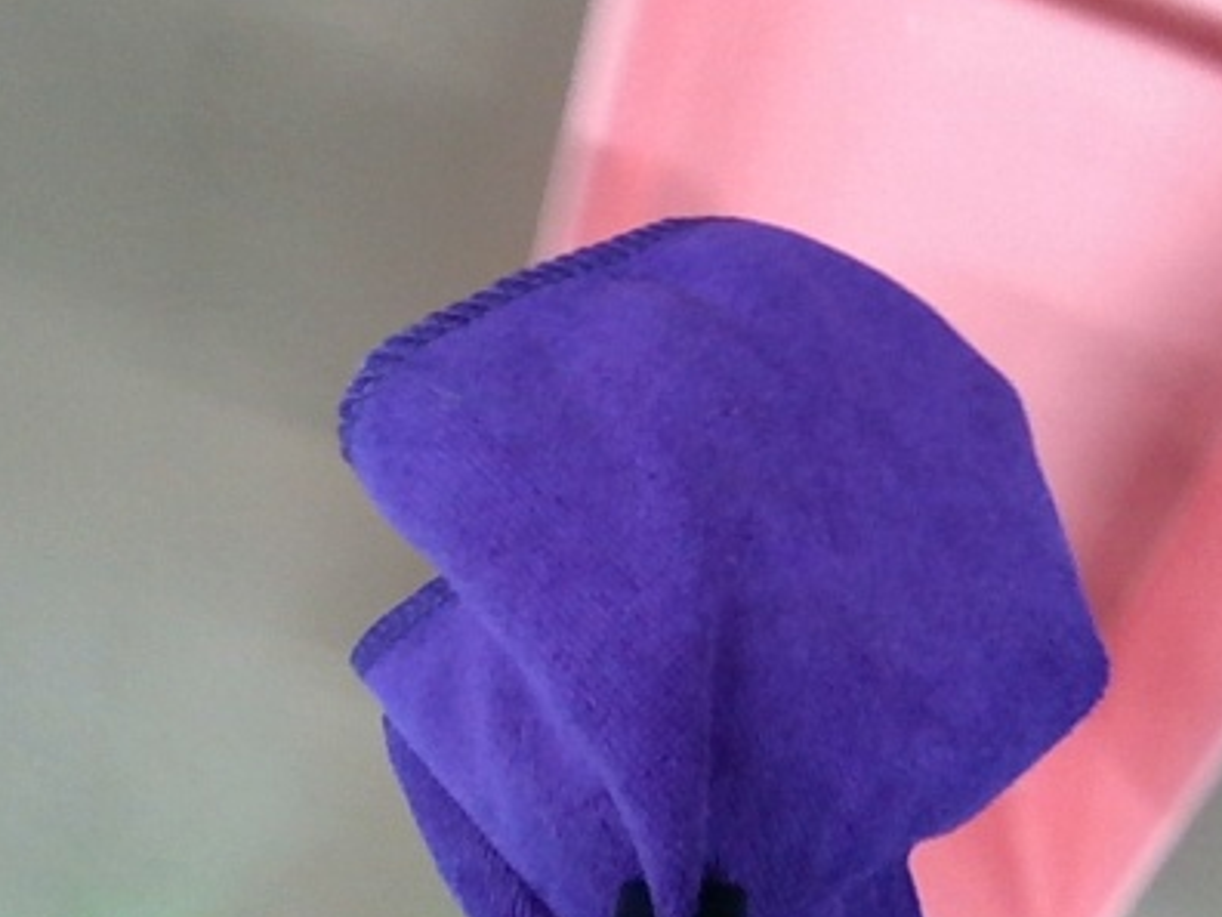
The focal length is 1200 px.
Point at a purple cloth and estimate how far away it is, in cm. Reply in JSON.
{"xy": [748, 625], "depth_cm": 16.9}
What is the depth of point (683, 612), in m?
0.161
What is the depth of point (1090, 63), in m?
0.369
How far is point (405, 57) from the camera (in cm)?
38.5
